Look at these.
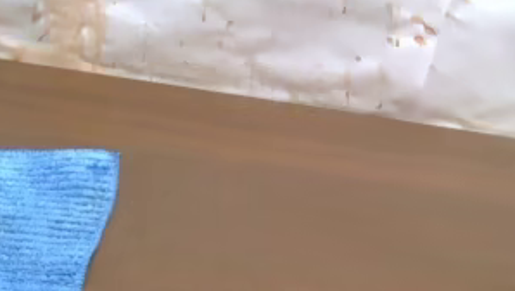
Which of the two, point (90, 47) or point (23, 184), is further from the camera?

My answer is point (90, 47).

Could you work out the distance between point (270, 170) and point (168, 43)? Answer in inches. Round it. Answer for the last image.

It's about 8 inches.

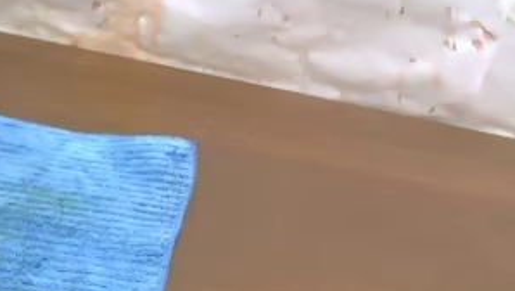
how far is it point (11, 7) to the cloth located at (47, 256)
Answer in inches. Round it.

Around 14 inches.

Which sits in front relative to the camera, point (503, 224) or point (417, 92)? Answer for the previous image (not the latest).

Point (503, 224), by the look of it.

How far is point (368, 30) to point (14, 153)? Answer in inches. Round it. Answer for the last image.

Roughly 15 inches in a straight line.

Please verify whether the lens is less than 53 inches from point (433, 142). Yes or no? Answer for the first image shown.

Yes

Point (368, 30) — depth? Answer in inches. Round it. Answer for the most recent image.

Around 23 inches.

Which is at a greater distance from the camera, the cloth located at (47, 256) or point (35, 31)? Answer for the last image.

Farther: point (35, 31)

